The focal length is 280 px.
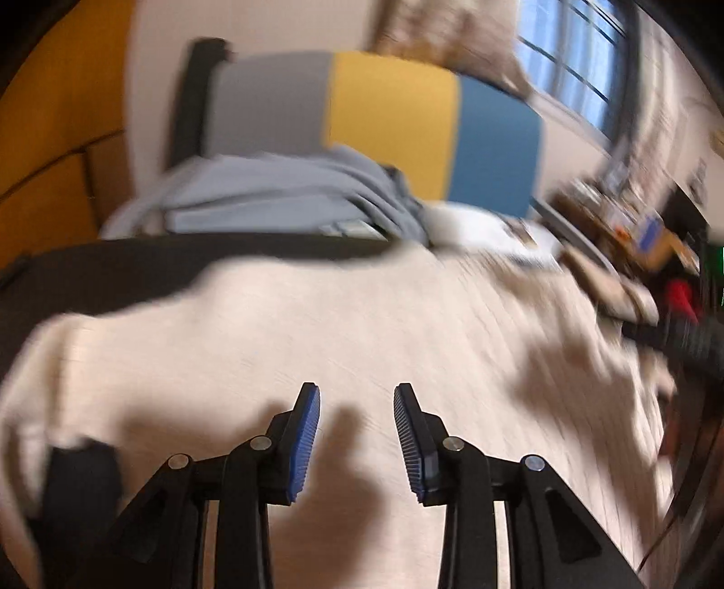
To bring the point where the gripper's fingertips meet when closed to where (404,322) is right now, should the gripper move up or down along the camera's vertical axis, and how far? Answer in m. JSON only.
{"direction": "up", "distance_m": 0.030}

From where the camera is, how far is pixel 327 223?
0.53m

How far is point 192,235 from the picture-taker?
30.3cm

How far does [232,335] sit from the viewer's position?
0.18 metres

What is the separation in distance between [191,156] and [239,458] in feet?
3.16

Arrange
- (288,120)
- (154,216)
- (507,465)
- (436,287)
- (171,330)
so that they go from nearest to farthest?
(507,465)
(171,330)
(436,287)
(154,216)
(288,120)

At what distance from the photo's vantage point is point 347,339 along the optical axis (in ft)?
0.62

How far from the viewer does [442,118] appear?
64.5 centimetres

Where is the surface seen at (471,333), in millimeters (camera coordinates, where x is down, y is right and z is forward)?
(14, 92, 208)

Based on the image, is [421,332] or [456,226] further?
[456,226]

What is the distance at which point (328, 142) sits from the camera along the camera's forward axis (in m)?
0.67

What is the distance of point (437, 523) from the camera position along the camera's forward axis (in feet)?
0.37

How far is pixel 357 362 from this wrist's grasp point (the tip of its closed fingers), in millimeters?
46

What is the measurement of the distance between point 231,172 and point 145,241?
34.7 cm

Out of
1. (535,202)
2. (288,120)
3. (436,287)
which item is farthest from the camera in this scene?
(535,202)

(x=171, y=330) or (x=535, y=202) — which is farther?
(x=535, y=202)

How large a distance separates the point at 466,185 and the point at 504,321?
71.5 centimetres

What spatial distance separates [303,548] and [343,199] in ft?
1.88

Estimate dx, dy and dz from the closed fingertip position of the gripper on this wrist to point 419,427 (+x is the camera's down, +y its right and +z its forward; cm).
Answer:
(0.3, 2.2, -4.4)

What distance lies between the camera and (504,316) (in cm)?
23.0

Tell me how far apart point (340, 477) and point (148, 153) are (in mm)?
1355

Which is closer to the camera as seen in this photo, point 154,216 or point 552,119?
point 154,216

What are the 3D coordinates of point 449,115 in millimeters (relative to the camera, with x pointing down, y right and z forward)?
(-596, 279, 641)

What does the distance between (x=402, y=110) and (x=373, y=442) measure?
0.82m

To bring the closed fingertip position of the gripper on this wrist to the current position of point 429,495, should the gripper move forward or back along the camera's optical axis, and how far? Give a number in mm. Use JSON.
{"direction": "back", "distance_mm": 65}

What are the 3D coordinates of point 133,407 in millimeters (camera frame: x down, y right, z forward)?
(59, -145, 131)

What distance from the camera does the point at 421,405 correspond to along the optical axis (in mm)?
160
